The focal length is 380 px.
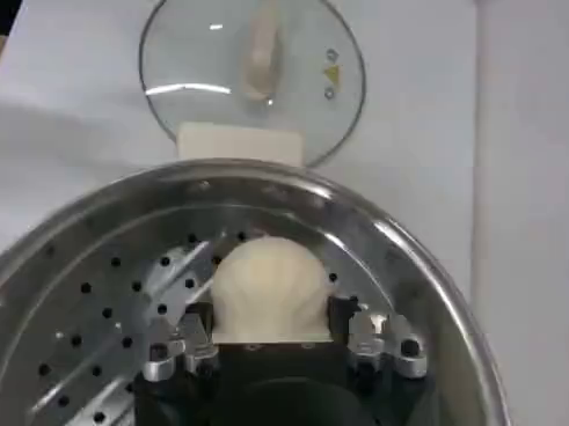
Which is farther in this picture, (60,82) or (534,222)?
(534,222)

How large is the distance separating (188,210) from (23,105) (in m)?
0.295

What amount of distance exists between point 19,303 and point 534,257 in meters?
0.542

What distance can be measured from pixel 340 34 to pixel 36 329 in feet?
1.546

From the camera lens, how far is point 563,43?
0.592 metres

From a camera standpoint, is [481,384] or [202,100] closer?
[481,384]

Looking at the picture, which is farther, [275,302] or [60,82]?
[60,82]

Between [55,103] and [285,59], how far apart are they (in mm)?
276

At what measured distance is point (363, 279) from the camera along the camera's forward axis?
26.4 cm

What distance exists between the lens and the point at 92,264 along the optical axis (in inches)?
9.44

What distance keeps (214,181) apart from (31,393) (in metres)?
0.172

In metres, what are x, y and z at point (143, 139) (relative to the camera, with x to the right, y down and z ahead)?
(-0.163, -0.084, 0.422)

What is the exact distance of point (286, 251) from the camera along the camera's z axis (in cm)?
21.6

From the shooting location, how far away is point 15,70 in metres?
0.410

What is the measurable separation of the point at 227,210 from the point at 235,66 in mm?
277

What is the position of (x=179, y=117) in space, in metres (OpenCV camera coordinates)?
(-0.125, -0.112, 0.437)

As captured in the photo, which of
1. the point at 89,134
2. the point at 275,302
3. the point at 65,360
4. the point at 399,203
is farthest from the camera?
the point at 399,203

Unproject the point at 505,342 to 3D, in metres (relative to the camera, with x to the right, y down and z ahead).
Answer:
(0.253, 0.149, 0.450)

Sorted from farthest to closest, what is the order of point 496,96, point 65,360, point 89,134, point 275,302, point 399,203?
point 496,96, point 399,203, point 89,134, point 65,360, point 275,302

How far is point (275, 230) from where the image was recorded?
26.4 centimetres

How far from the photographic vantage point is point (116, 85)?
1.418 feet

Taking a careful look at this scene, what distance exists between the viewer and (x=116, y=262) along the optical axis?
0.815 ft

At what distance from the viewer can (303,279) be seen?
21.2 cm
